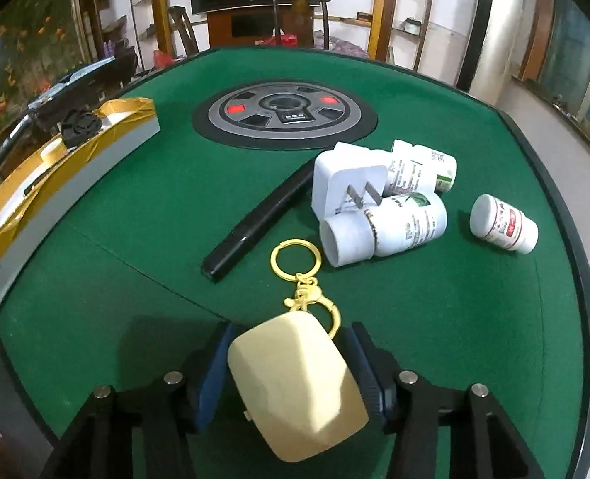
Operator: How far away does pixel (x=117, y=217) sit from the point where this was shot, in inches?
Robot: Close to 6.9 in.
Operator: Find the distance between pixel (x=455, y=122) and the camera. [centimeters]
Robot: Somewhere near 32.5 cm.
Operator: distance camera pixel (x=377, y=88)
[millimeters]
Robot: It's roughly 376 mm from the lens.
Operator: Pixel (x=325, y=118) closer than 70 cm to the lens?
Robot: Yes
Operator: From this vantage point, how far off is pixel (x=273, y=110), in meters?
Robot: It's about 0.281 m away.
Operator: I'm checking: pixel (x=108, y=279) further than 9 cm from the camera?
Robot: Yes
